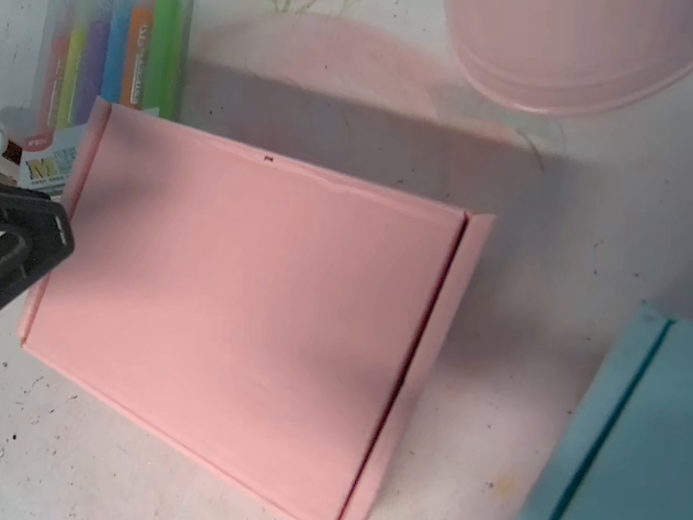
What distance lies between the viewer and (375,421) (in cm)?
15.0

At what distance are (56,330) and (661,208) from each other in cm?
21.8

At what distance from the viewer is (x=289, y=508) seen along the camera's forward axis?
0.495 feet

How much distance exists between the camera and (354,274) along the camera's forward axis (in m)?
0.161

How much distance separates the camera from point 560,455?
0.140 m

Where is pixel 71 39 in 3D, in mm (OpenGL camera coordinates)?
(-163, 123, -284)

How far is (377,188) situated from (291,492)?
93 millimetres

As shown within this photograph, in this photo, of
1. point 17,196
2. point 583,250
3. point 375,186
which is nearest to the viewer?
point 17,196

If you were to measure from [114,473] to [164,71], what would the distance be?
0.193 meters

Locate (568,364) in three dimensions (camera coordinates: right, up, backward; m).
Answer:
(0.069, -0.033, -0.184)

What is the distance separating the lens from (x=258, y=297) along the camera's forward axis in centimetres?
16.7

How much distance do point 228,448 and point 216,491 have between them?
0.188 feet

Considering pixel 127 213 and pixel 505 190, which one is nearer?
pixel 127 213

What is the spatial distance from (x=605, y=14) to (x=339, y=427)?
0.418ft

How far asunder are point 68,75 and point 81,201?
130mm

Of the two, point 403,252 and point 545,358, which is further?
point 545,358

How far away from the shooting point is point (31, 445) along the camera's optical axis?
23.7 cm

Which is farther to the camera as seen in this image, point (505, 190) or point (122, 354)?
point (505, 190)

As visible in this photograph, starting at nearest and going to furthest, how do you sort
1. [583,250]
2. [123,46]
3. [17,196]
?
[17,196]
[583,250]
[123,46]

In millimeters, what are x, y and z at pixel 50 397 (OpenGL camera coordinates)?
(-160, -70, -241)

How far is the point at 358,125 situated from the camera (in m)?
0.231

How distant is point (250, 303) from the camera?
0.550ft

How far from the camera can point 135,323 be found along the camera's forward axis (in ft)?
0.581
